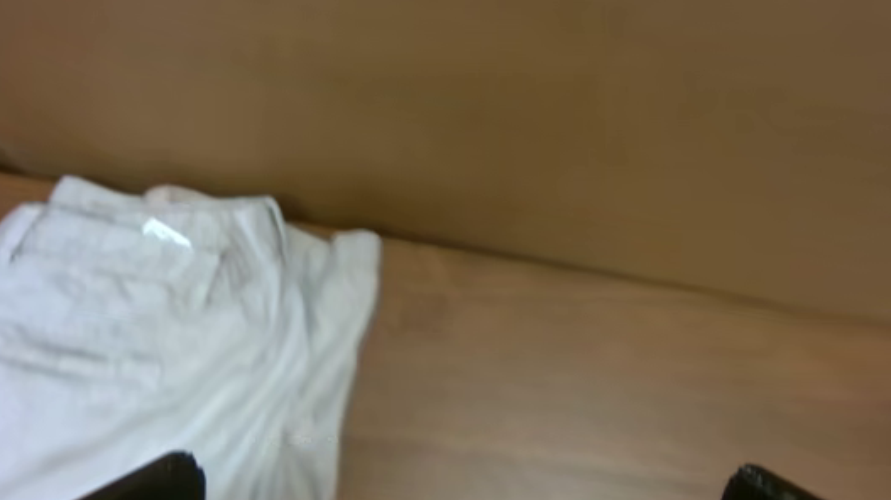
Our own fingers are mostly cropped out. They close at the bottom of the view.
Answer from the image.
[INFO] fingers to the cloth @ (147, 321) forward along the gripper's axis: 10.2 in
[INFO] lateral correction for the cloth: left
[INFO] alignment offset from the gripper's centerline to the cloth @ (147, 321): left: 8.8 in; down: 4.5 in
